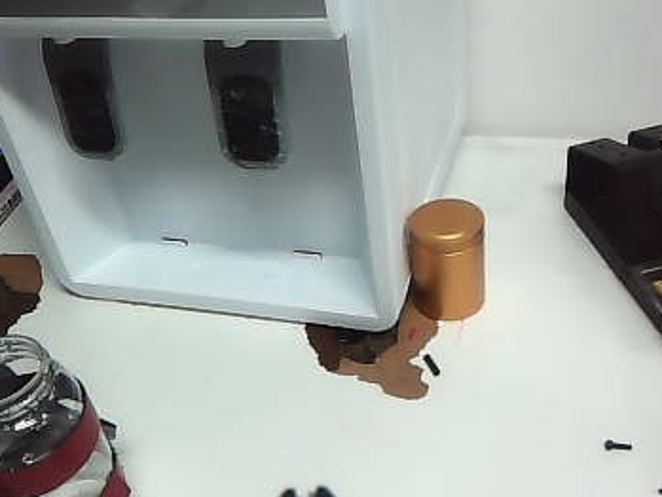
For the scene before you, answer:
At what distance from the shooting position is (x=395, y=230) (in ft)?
1.676

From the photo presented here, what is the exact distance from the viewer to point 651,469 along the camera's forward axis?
44.8 cm

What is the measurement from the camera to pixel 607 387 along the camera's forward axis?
49.2 centimetres

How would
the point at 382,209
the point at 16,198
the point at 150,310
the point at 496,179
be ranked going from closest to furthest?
the point at 382,209, the point at 150,310, the point at 496,179, the point at 16,198

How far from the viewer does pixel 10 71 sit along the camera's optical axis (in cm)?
51.7

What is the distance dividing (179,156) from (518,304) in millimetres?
234

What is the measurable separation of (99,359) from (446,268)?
235 mm

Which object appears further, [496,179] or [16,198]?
[16,198]

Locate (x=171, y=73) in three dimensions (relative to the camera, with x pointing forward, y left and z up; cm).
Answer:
(48.9, 9.0, 9.9)

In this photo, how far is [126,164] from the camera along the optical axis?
0.572m

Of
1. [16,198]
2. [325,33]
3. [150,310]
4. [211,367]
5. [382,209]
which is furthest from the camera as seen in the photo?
[16,198]

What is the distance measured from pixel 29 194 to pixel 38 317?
3.77 inches

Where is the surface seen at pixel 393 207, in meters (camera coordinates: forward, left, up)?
(0.501, -0.036, 0.023)

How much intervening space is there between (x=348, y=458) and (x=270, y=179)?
0.175 meters

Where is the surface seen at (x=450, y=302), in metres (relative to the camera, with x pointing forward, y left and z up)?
(0.538, -0.074, -0.034)

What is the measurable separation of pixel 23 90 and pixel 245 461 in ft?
0.869

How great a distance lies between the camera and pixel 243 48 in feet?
1.442

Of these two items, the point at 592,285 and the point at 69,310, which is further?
the point at 69,310

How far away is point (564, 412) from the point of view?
0.482 m

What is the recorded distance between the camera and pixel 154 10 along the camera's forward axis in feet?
1.383

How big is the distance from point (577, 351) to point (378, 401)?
12.2 centimetres

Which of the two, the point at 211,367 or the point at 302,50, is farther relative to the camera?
the point at 211,367

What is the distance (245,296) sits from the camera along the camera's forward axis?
56.2 cm
